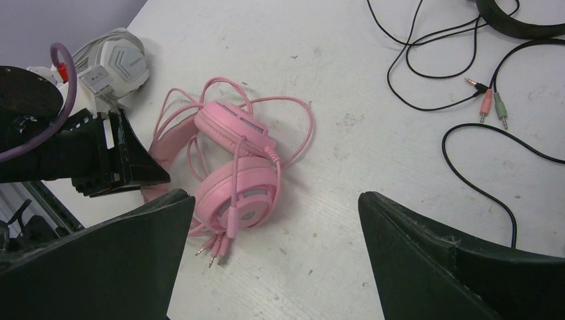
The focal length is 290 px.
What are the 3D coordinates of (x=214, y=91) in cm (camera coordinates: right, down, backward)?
(-11.3, -11.8, -50.0)

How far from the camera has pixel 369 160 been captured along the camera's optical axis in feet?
1.20

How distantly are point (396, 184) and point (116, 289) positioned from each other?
323 mm

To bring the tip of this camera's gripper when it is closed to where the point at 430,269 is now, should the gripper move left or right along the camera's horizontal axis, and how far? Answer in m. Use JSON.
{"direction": "right", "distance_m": 0.046}

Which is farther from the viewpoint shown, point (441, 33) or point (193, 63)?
point (193, 63)

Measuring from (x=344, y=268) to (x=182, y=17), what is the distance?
22.86 inches

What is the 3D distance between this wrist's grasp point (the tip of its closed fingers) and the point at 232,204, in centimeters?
16.5

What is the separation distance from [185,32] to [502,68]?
1.779ft

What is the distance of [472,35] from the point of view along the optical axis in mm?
379

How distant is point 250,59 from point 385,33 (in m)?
0.22

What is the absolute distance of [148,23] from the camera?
643mm

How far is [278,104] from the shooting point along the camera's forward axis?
0.45m

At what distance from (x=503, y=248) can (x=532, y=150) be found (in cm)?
31.8

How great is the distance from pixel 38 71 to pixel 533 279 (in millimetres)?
545

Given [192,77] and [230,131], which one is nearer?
[230,131]

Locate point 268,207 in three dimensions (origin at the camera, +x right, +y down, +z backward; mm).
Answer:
(-14, 56, -340)

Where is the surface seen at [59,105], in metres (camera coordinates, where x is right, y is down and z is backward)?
(-0.203, -0.050, -0.263)

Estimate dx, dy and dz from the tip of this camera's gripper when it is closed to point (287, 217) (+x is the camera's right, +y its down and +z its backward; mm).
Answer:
(12, 57, -227)

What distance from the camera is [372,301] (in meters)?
0.31

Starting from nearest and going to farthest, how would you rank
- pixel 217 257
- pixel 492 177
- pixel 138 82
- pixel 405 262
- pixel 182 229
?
pixel 405 262 < pixel 182 229 < pixel 492 177 < pixel 217 257 < pixel 138 82

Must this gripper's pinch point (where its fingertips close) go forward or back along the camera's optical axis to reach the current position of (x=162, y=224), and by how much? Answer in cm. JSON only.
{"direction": "back", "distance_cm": 3.6}

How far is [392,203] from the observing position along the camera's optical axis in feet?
0.39

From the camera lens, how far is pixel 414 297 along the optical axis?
91 mm

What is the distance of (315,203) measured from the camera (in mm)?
370

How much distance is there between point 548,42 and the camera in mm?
343

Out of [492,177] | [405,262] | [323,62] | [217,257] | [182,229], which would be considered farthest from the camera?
[323,62]
